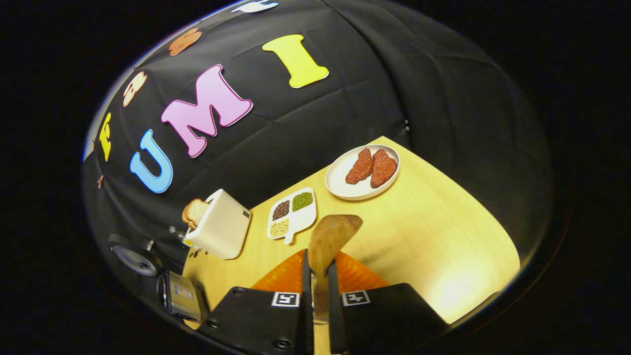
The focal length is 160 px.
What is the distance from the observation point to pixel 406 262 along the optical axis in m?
0.174

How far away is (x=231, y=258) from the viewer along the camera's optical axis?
386mm

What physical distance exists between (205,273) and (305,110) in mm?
827

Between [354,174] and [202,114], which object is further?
[202,114]

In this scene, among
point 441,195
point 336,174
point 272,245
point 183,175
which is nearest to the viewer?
point 441,195

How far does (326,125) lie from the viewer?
586mm

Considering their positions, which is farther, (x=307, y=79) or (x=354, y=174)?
(x=307, y=79)

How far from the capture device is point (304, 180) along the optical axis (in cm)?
52.1

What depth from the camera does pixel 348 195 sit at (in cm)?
34.8

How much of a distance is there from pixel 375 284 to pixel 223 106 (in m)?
0.668

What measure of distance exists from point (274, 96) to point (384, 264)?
0.629m

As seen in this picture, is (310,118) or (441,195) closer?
(441,195)

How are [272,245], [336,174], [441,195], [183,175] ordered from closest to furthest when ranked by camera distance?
[441,195] → [272,245] → [336,174] → [183,175]

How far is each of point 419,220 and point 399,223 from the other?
3.7cm

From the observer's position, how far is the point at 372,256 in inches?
8.46

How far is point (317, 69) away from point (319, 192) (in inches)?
20.36

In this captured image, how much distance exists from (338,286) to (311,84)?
2.091 feet

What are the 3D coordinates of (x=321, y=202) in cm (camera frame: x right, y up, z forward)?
(1.3, -6.0, 39.0)

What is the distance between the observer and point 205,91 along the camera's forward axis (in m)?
0.391

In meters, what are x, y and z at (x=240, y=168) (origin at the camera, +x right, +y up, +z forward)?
(-0.314, 0.060, 0.597)

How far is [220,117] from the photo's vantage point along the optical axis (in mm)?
471

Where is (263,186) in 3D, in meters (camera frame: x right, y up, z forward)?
(-0.228, -0.025, 0.661)

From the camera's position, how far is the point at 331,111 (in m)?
0.557
